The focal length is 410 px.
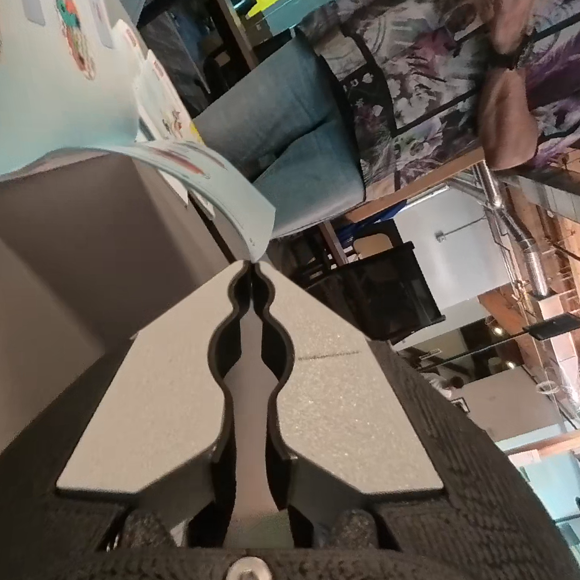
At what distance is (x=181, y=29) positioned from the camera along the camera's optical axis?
4.643 metres

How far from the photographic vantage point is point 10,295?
142mm

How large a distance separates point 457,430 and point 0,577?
0.075 meters

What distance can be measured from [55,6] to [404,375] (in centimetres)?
19.7

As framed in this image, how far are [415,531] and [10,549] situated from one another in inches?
2.27

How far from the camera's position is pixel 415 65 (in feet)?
2.787

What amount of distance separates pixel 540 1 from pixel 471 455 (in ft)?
3.355

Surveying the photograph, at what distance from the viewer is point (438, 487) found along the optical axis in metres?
0.067

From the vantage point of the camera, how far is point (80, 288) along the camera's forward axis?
18.0 centimetres

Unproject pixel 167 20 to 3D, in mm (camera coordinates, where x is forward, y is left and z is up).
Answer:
(4147, 1280, 2743)

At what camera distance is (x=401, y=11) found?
832 mm

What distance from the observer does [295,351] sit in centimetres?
9.3

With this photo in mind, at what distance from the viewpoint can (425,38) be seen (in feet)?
2.737

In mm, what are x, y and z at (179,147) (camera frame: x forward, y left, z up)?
(180, 51, 63)

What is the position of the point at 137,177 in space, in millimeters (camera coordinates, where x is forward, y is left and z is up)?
(292, 113, 81)

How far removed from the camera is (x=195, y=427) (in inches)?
2.87
